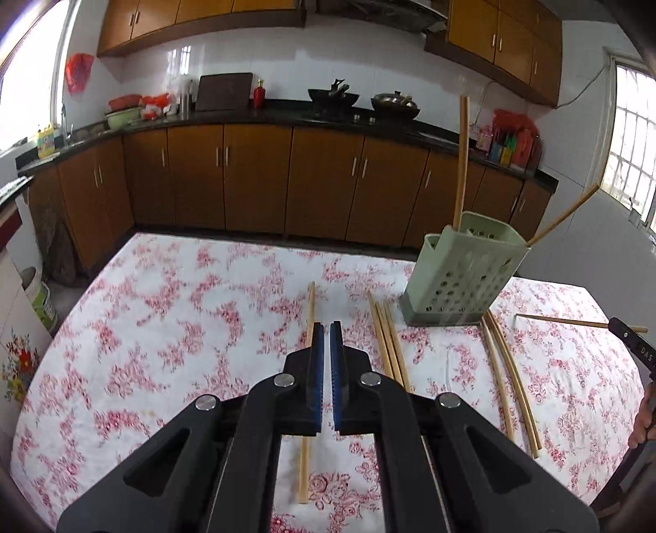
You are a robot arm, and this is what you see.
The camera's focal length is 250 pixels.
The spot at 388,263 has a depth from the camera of 0.40 meters.
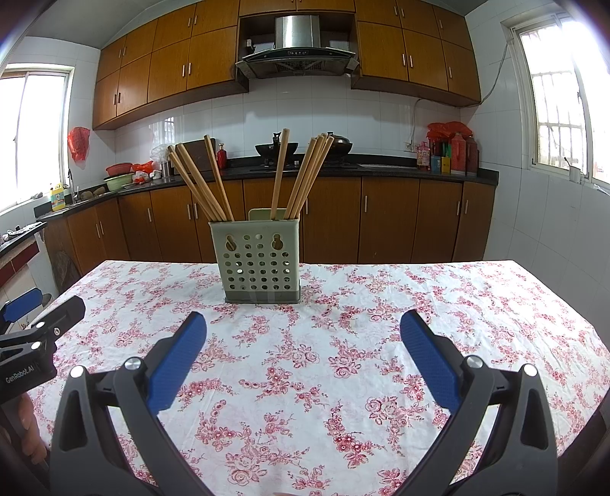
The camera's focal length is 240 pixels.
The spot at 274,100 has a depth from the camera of 1.68 meters.
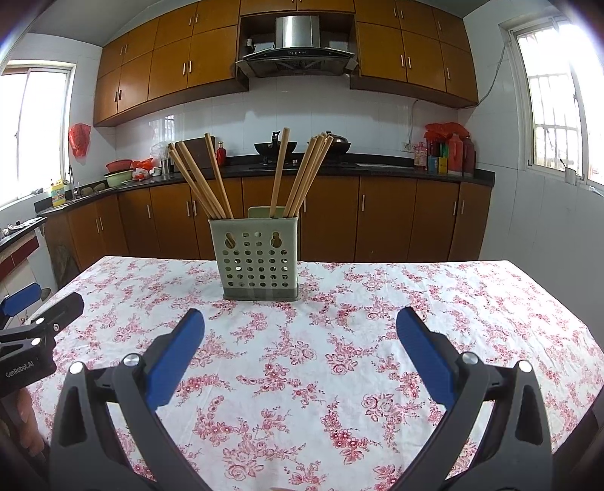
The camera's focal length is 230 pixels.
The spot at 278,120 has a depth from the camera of 1.75 meters.
